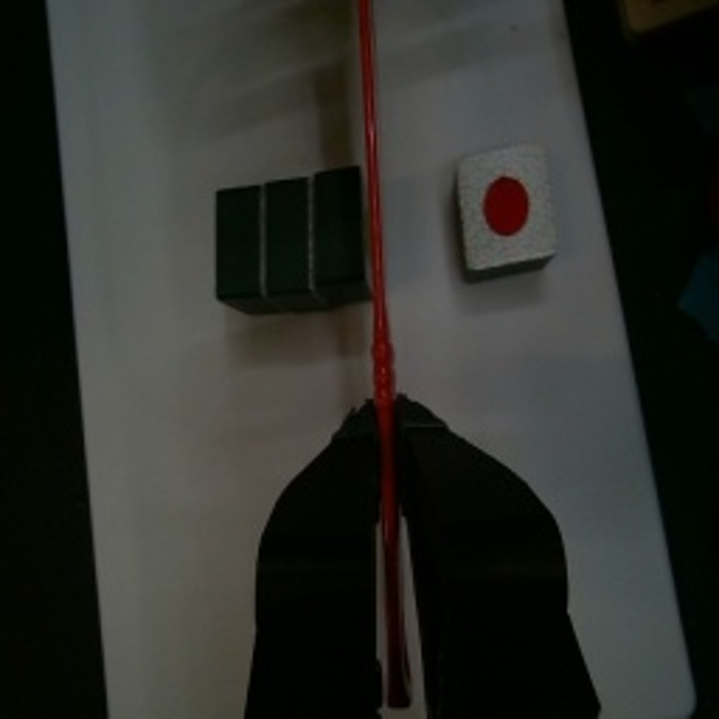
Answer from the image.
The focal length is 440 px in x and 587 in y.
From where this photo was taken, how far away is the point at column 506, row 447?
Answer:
0.179 m
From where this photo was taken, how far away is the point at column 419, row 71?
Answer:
0.194 m
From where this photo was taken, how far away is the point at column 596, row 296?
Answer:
0.177 m
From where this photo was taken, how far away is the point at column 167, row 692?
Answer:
0.198 m
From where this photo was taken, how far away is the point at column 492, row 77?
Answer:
0.188 m
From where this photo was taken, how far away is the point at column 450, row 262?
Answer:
0.187 m
